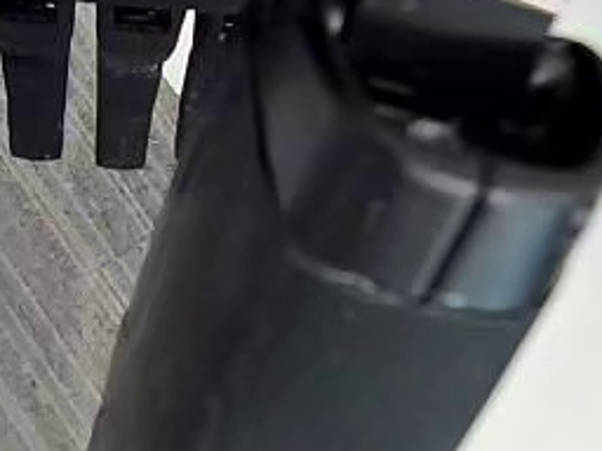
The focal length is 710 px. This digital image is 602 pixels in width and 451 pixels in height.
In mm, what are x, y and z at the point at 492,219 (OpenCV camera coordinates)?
(12, -1, 47)

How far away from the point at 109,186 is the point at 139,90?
501 mm

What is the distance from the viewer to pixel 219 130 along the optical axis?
5.5 centimetres

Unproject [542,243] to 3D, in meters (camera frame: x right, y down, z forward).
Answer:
(0.015, 0.001, 0.050)

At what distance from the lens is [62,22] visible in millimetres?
115

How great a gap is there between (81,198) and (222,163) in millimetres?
577

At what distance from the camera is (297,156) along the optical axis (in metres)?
0.05

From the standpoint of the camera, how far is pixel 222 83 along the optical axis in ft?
0.19

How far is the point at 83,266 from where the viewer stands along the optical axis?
1.938ft

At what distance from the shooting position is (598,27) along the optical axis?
295 mm

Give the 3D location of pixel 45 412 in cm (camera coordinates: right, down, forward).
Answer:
(-20.7, 15.3, 56.0)

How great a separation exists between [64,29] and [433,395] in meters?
0.09

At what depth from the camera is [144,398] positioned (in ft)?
0.21

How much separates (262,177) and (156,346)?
0.02m

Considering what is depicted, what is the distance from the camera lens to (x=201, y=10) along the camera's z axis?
0.266 feet

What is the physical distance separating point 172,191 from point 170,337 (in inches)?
0.52

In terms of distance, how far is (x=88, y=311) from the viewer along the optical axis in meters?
0.58
